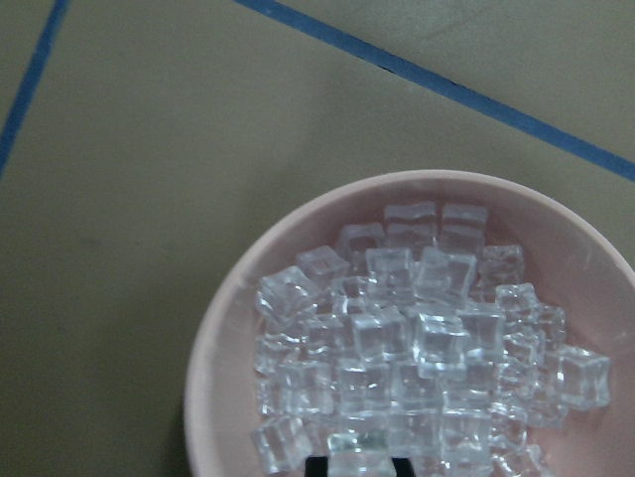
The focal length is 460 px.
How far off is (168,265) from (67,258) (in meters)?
0.062

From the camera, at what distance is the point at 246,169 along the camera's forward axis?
0.280m

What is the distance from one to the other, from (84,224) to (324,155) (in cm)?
15.3

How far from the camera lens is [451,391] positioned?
22.6 cm

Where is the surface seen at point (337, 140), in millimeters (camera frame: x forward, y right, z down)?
(279, 12, -59)

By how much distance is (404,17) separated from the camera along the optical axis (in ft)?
0.903

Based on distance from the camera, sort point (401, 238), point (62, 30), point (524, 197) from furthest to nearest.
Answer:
1. point (62, 30)
2. point (401, 238)
3. point (524, 197)

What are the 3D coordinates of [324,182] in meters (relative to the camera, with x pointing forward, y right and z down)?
(0.280, 0.004, -0.033)

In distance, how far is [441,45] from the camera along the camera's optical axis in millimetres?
276

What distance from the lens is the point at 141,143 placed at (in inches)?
10.98

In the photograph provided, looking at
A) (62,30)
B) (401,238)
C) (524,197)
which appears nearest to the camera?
(524,197)

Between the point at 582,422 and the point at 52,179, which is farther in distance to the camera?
the point at 52,179

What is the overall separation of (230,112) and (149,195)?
0.071 metres

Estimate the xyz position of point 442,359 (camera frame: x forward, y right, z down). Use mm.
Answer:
(223, 60, 59)

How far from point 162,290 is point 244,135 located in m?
0.108

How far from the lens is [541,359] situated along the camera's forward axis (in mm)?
229

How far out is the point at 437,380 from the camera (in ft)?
0.741

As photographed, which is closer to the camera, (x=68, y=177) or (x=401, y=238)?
(x=401, y=238)

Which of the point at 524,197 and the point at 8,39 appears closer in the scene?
the point at 524,197

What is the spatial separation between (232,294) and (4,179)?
189 millimetres

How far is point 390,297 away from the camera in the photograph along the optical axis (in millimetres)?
221

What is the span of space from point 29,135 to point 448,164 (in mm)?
256

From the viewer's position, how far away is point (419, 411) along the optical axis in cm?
22.7
